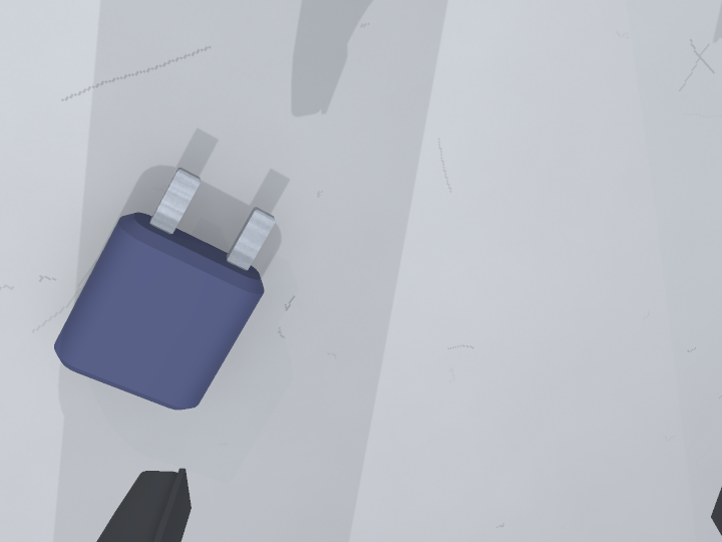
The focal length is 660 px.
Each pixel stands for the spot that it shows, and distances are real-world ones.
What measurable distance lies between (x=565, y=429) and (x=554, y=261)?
6.6 centimetres

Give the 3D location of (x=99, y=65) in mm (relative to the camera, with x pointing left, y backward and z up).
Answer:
(66, -165, 52)

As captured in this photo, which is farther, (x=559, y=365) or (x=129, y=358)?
(x=559, y=365)

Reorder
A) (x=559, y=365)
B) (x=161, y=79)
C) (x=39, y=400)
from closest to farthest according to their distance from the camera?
(x=161, y=79), (x=39, y=400), (x=559, y=365)

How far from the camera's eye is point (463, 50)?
183 mm

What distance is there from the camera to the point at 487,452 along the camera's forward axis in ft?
0.765

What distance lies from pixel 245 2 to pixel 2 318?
0.108 meters

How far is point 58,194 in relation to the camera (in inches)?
6.82

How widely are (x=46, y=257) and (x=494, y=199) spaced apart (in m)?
0.129

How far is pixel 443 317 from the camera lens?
0.211 meters

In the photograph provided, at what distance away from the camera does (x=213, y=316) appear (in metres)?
0.174

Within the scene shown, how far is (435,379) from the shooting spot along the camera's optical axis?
0.218 m

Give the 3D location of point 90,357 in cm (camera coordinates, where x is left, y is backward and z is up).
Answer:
(7.0, -17.1, -2.3)

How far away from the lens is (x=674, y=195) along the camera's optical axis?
0.701 ft

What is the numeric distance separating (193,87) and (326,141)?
0.038 metres

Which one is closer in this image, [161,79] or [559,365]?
[161,79]

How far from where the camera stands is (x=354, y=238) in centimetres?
19.5
